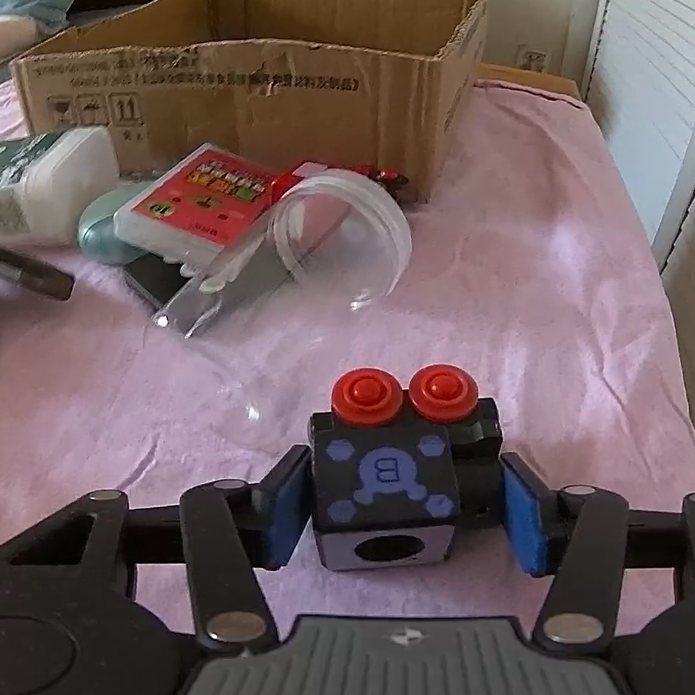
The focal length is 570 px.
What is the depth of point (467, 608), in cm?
13.7
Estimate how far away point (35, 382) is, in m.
0.178
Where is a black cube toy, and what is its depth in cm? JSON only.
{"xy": [406, 466], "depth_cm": 12.4}
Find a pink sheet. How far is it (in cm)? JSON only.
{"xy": [529, 283], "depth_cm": 23.8}
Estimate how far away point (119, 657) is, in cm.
4.7
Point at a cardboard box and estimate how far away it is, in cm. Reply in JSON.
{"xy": [282, 71], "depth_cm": 23.4}
